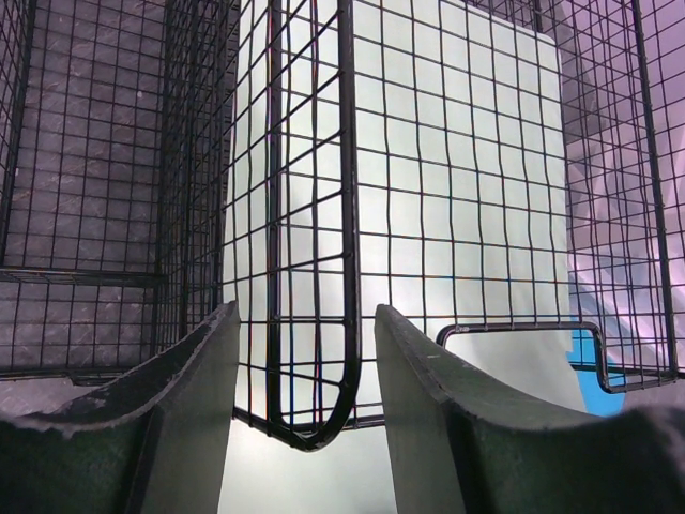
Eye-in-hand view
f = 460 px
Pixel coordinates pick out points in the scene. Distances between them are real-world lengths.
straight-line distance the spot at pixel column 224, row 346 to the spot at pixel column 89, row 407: 4.6 centimeters.
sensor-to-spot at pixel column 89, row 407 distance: 7.0 centimeters.
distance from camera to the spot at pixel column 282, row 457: 33.9 centimeters.
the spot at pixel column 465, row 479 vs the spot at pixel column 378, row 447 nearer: The spot at pixel column 465, row 479.
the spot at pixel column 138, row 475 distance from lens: 5.9 centimeters.
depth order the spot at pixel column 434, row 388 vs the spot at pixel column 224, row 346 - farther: The spot at pixel column 224, row 346.
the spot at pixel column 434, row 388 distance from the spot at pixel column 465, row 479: 2.1 centimeters.
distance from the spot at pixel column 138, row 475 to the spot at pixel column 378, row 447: 35.3 centimeters.
